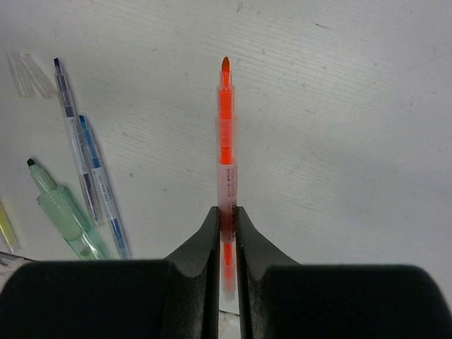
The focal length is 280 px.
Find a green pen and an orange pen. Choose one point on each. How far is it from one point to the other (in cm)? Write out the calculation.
Green pen: pixel (55, 199), depth: about 23.9 cm
Orange pen: pixel (227, 234), depth: about 14.4 cm
Difference across the image: about 15.1 cm
Depth difference = 23.9 - 14.4 = 9.5 cm
Total distance = sqrt(difference across the image^2 + depth difference^2) = sqrt(15.1^2 + 9.5^2) = 17.8 cm
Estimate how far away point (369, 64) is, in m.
0.215
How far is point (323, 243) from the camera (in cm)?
25.8
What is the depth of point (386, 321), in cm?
3.0
